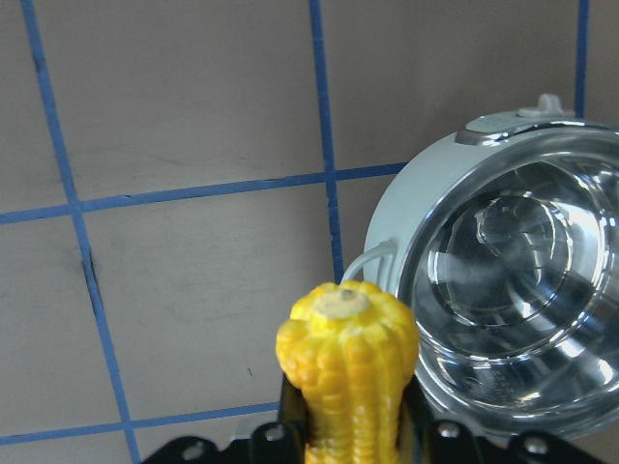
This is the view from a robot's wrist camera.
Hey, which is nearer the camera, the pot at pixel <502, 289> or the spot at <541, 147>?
spot at <541, 147>
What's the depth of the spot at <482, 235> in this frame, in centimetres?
40.4
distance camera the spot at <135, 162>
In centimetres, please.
41.0
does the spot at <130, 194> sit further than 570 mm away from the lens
no
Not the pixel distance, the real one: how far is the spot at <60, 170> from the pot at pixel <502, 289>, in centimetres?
42.0
